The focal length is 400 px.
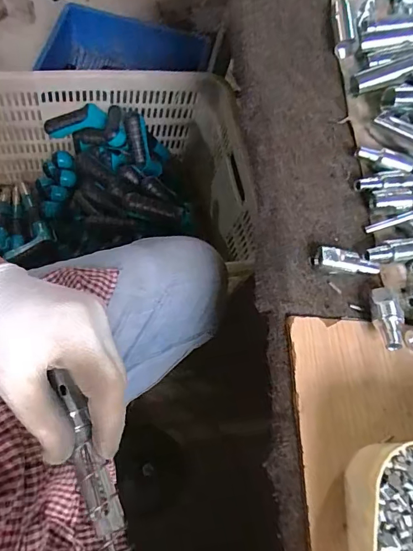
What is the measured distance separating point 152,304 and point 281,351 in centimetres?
17.8

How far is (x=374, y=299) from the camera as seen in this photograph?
0.35m

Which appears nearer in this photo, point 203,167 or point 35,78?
point 35,78

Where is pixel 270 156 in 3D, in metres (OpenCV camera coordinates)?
(0.058, -0.116, 0.408)

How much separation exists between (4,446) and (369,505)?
238 mm

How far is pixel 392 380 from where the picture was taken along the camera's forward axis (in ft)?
1.11

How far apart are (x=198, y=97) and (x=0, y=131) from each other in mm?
408

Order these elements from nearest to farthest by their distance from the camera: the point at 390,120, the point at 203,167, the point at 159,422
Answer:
the point at 390,120 < the point at 159,422 < the point at 203,167

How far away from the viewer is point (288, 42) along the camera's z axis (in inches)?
18.50

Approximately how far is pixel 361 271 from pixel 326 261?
3.1 centimetres

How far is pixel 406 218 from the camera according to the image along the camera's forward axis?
1.280 feet

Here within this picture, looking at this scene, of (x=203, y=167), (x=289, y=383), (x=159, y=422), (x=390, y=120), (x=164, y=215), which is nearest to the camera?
(x=289, y=383)

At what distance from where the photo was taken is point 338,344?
1.114ft

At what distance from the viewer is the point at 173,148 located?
0.94 meters

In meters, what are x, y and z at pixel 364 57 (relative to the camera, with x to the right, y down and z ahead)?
(0.169, -0.241, 0.477)

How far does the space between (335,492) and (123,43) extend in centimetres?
115.3

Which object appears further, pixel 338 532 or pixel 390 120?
pixel 390 120

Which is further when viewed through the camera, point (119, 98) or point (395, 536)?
point (119, 98)

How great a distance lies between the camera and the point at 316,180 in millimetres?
407

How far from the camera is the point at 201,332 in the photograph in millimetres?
514

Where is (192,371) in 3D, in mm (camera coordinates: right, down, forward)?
(-39, 206, 866)

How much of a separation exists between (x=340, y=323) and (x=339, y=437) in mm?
89

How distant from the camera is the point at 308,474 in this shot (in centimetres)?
29.4
